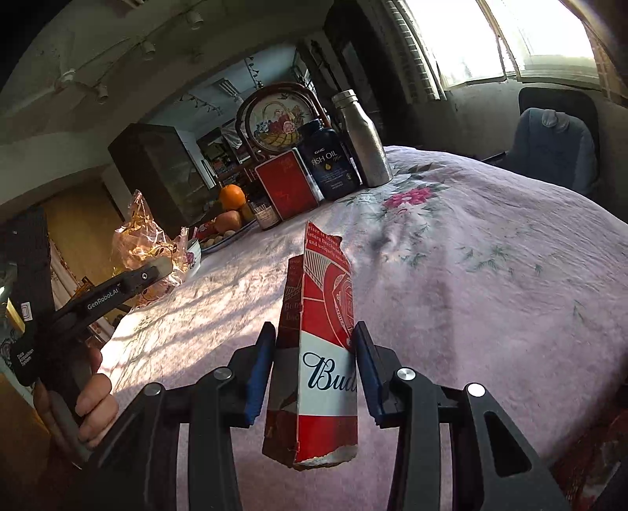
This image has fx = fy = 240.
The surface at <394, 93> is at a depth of 53.2 inches.
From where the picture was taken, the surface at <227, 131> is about 172.3 inches away.
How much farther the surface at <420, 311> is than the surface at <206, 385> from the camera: 4.4 inches.
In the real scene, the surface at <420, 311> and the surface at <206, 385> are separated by 6.4 inches, point to point.
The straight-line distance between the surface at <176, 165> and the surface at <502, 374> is 132.2 inches.
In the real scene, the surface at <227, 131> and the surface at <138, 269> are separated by 214.4 inches, point to point.
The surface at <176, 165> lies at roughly 99.3 inches from the camera.
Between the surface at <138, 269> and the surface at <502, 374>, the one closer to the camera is the surface at <502, 374>.
